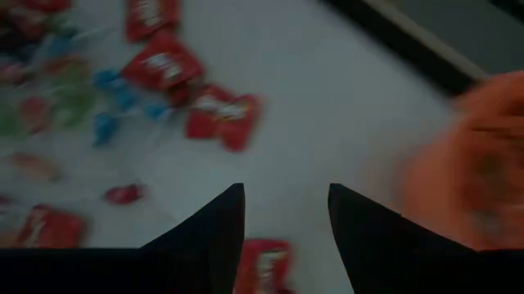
Prompt: From what the wrist cam shows, up or down to be dead-on the red candy packet at pixel (164, 66)?
Response: up

Prompt: How much left-right adjustment before the fingers are lined up with the red candy packet at pixel (164, 66)?
Response: left 12.1 centimetres

Prompt: Please report the distance between the lens and the red candy packet at pixel (164, 66).
Response: 29.4 centimetres

